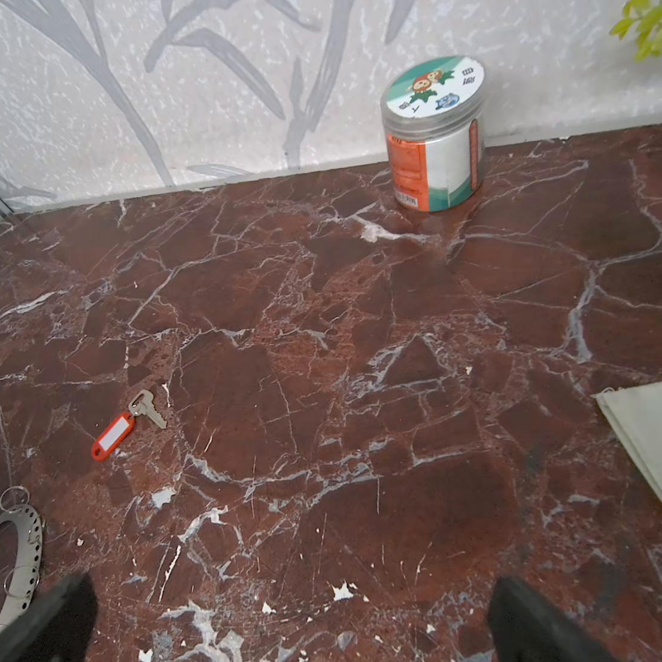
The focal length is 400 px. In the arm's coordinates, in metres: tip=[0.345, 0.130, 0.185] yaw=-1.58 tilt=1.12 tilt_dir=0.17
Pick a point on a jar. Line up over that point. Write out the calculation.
Jar: pixel (430, 103)
Spot straight below the gripper: (386, 637)
Offset right in the picture ~ 0.096 m
Offset up in the picture ~ 0.326 m
Picture right, in the arm's axes = (cos(yaw), sin(yaw)) = (cos(-1.58), sin(-1.58)) = (-0.009, -1.000)
Picture up, in the arm's axes = (-sin(yaw), cos(yaw)) = (1.000, -0.009)
Move = offset right * picture right + offset up * picture up = 0.096 * (-0.009, -1.000) + 0.326 * (1.000, -0.009) = (0.325, -0.099) m
Goal = tip + move = (0.345, 0.130) + (0.325, -0.099) = (0.670, 0.031) m
Length of the move = sqrt(0.325**2 + (-0.099)**2) = 0.340 m
Lined up before moving (within 0.02 m)? 0.340 >= 0.02, so no
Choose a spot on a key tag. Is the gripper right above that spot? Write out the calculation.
Key tag: pixel (111, 437)
Spot straight below the gripper: (386, 637)
Offset right in the picture ~ -0.226 m
Offset up in the picture ~ 0.149 m
Picture right, in the arm's axes = (cos(yaw), sin(yaw)) = (cos(-1.58), sin(-1.58)) = (-0.009, -1.000)
Picture up, in the arm's axes = (-sin(yaw), cos(yaw)) = (1.000, -0.009)
Move = offset right * picture right + offset up * picture up = -0.226 * (-0.009, -1.000) + 0.149 * (1.000, -0.009) = (0.151, 0.225) m
Goal = tip + move = (0.345, 0.130) + (0.151, 0.225) = (0.496, 0.355) m
Length of the move = sqrt(0.151**2 + 0.225**2) = 0.271 m
Lined up (within 0.02 m)? 0.271 >= 0.02, so no
